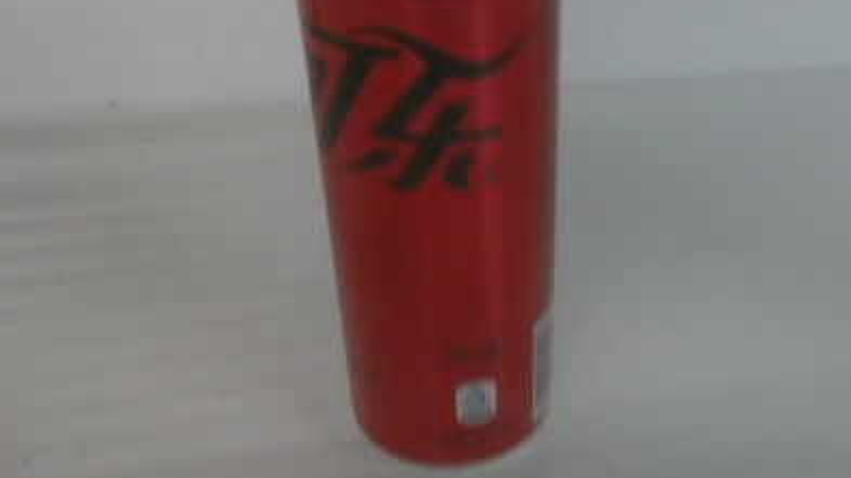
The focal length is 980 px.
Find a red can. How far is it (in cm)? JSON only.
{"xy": [429, 180], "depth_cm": 21.3}
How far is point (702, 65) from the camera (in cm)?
49.0
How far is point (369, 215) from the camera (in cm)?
22.1
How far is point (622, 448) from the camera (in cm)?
28.9
